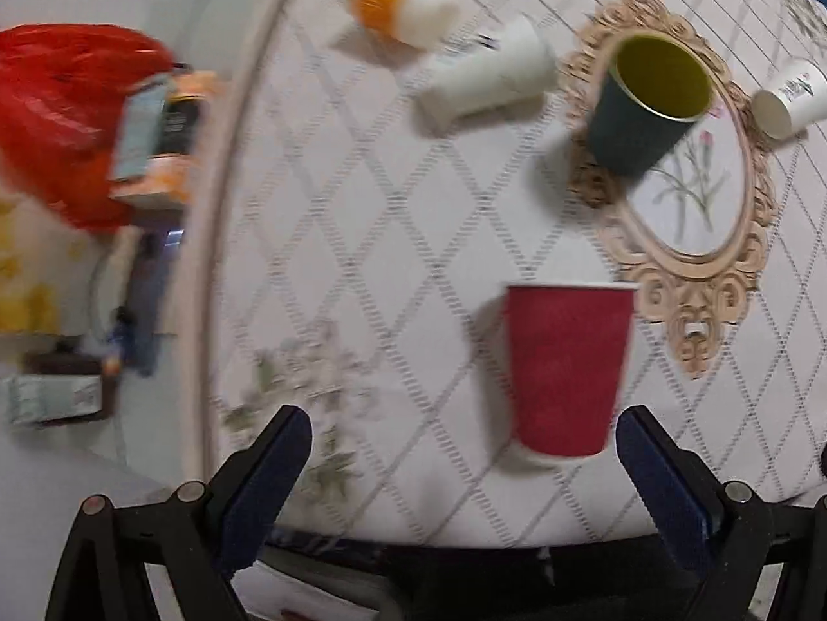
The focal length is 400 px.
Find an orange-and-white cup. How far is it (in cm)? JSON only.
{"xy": [401, 3], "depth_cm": 26.1}
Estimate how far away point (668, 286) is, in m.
0.28
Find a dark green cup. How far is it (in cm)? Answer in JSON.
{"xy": [646, 109], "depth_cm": 19.1}
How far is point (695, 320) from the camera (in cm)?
27.5
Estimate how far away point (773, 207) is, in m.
0.28
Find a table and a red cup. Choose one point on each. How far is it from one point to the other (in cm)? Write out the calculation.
Table: pixel (395, 257), depth ~ 29.9 cm
Red cup: pixel (566, 370), depth ~ 21.4 cm
Gap in the image plane ~ 13.1 cm
Depth gap = 29.9 - 21.4 = 8.5 cm
Straight-line distance = sqrt(gap in the image plane**2 + depth gap**2) = sqrt(13.1**2 + 8.5**2) = 15.6 cm
